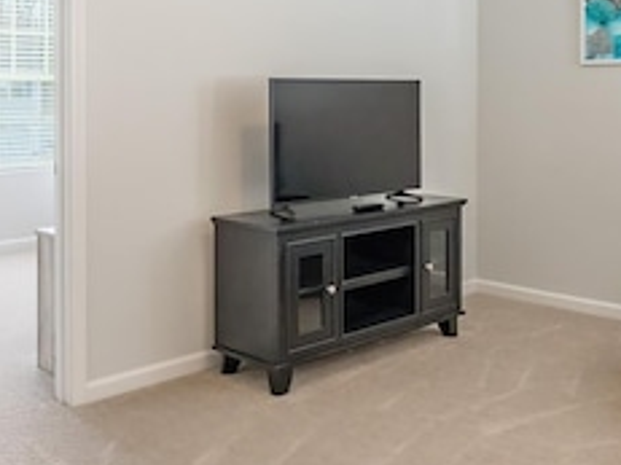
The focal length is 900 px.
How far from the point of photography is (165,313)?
394cm

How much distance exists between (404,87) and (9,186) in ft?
12.9

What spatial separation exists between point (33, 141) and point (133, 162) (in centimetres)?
390

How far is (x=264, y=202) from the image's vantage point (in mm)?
4308

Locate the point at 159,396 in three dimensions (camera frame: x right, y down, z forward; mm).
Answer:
(-626, 663, 3749)

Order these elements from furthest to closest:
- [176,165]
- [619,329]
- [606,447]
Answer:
[619,329] → [176,165] → [606,447]

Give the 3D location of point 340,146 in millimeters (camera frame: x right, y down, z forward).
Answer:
(130, -407, 4185)

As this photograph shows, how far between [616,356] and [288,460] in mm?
1948

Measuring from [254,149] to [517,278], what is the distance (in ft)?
6.73

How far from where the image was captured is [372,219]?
412cm

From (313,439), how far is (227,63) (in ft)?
5.63

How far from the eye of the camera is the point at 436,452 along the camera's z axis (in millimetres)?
3239

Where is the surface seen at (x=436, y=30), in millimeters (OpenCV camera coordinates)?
(723, -1175, 5194)

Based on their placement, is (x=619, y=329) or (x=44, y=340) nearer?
(x=44, y=340)

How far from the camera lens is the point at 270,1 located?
422 centimetres

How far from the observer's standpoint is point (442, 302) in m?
4.60

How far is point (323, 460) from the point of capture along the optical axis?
315 cm

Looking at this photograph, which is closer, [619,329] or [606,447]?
[606,447]

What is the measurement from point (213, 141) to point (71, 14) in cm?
89

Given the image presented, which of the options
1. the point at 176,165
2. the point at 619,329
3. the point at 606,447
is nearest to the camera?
the point at 606,447

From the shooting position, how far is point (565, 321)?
5.01m

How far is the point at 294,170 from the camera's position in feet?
13.1

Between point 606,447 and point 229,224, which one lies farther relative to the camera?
point 229,224
